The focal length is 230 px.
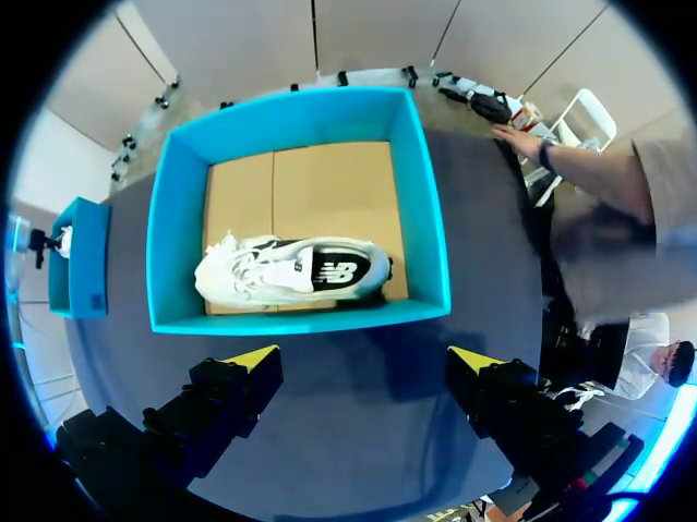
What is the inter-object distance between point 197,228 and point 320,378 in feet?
1.110

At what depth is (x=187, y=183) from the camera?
30.7 cm

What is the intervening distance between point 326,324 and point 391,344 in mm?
178

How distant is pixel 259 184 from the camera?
369 mm

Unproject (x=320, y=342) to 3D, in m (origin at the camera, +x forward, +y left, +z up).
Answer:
(0.349, 0.047, -0.130)

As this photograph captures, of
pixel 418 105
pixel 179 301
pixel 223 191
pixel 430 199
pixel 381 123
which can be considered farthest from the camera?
pixel 418 105

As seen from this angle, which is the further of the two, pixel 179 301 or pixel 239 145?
pixel 239 145

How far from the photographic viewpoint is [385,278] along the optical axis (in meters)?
0.252

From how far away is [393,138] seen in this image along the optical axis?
1.140 feet

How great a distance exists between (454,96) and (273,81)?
4.180 feet

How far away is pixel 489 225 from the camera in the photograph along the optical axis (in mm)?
374

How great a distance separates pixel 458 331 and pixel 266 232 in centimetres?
36.9

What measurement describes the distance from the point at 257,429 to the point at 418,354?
34.2cm

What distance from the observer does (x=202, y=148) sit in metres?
0.308

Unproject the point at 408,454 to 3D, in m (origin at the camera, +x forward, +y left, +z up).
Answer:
(0.327, -0.113, -0.390)

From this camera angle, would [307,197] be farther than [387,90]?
Yes

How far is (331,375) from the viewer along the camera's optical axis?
0.344 meters

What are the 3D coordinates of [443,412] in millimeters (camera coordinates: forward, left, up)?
(337, -175, -287)

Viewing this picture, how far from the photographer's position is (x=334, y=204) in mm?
369

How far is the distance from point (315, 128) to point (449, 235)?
29.2cm

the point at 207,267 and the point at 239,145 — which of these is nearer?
the point at 207,267

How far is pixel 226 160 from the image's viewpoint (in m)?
0.370

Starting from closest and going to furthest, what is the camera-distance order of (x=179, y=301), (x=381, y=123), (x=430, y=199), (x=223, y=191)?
(x=430, y=199) < (x=179, y=301) < (x=381, y=123) < (x=223, y=191)
